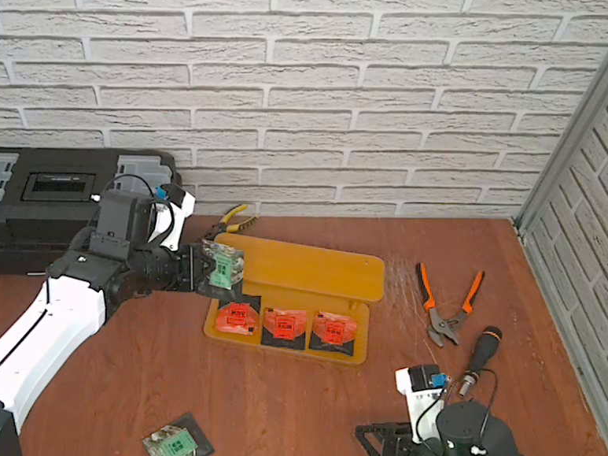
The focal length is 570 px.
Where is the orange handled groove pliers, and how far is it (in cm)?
(440, 329), 104.7 cm
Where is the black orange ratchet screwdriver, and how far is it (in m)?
(492, 335), 1.013 m
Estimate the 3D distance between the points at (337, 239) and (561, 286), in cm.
45.8
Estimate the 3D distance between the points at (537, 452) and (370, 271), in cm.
39.6
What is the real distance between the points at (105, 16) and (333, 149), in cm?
49.2
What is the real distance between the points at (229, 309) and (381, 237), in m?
0.383
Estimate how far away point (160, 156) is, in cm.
110.2
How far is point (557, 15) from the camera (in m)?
0.926
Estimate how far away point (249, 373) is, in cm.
99.8
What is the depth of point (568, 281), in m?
1.131
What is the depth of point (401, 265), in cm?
116.0
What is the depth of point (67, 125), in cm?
109.3
